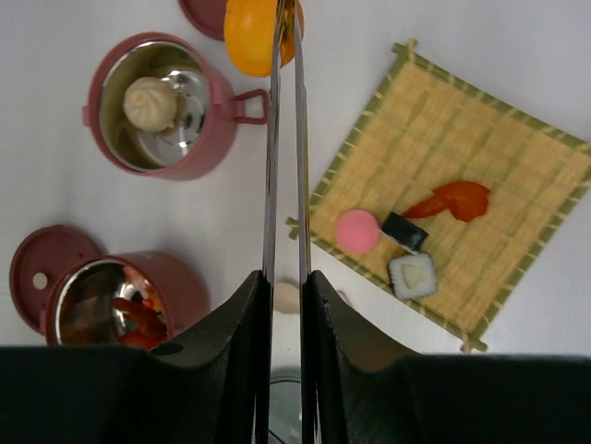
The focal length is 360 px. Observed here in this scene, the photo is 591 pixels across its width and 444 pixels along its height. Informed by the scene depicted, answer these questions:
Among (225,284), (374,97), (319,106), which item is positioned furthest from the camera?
(225,284)

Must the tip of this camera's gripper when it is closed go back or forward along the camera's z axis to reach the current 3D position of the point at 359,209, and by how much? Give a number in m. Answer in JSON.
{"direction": "forward", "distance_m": 0.218}

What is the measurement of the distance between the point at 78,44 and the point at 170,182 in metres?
0.220

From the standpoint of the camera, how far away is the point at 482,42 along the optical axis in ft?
1.142

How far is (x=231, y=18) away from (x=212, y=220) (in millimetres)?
238

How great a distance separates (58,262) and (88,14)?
0.318m

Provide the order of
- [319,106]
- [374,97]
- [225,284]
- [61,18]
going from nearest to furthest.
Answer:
[374,97]
[319,106]
[225,284]
[61,18]

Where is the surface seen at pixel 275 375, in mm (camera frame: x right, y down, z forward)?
(-22, 167, 402)

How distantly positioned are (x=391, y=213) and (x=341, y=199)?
60mm

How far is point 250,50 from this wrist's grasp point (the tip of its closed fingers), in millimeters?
150

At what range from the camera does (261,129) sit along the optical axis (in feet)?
1.320

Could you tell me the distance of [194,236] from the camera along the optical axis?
425 mm

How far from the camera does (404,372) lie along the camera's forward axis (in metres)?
0.033

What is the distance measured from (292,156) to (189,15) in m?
0.204

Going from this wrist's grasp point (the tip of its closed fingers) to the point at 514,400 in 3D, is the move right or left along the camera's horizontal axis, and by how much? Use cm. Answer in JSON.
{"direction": "right", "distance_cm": 2.3}

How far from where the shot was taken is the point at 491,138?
0.343 m

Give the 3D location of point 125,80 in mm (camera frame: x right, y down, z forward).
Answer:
(-189, -160, 398)

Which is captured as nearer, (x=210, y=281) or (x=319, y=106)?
(x=319, y=106)

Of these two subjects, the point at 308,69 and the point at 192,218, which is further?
the point at 192,218

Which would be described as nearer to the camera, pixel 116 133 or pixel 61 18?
pixel 116 133

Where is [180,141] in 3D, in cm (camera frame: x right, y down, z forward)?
(-13.4, -9.8, 42.2)

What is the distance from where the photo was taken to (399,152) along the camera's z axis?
1.192 ft

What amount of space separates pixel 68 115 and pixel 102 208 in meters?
0.131

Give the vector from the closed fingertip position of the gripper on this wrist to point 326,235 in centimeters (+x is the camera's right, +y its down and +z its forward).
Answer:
(3.6, -1.0, 22.5)

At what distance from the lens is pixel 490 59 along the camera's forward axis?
346mm

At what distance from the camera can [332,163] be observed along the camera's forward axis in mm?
374

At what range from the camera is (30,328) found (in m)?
0.483
